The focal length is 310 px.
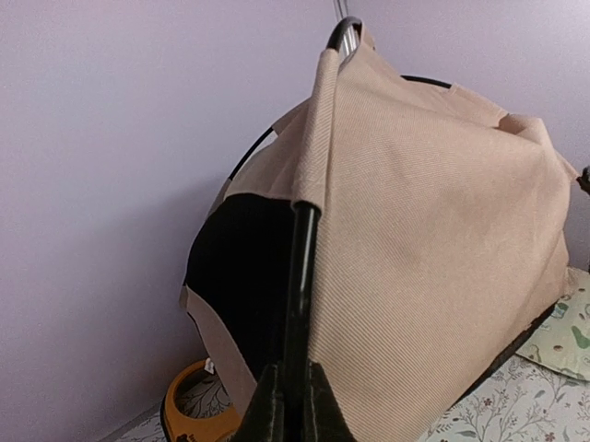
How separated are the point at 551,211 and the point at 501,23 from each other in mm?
630

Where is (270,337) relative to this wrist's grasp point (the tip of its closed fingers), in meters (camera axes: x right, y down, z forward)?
(-0.008, -0.012, 0.006)

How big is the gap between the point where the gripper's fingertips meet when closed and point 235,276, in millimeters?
43

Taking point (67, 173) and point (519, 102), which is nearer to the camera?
point (67, 173)

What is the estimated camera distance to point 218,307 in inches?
4.78

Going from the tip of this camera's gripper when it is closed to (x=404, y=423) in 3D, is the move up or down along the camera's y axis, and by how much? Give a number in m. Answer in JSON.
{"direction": "down", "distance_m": 0.033}

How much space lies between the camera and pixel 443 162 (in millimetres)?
126

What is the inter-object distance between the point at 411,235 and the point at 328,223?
1.47 inches

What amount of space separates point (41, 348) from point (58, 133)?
0.328 metres

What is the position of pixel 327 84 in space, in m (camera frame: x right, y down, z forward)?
(0.013, -0.050, 0.111)

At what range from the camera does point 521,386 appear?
0.367 metres

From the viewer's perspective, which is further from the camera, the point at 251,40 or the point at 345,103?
the point at 251,40

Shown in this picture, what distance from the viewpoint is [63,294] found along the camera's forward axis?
381mm

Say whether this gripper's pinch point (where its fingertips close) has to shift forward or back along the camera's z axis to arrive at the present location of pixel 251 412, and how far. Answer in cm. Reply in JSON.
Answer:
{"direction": "back", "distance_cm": 2.9}

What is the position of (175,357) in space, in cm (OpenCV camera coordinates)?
(-22.3, 27.0, 53.3)

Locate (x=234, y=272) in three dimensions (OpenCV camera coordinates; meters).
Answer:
(-0.022, 0.021, 0.118)

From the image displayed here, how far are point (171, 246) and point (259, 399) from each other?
486 millimetres

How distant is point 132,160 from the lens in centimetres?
44.7

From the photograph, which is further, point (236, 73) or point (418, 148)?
point (236, 73)

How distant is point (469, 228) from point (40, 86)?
1.699 ft

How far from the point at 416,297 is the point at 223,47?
0.580 m

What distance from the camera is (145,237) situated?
477 mm

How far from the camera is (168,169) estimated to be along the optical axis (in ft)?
1.622

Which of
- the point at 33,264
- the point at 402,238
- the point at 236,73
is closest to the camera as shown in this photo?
the point at 402,238

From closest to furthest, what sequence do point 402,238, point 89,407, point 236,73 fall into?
point 402,238 < point 89,407 < point 236,73

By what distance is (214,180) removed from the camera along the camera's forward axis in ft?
1.848

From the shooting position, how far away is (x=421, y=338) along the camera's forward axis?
11.3cm
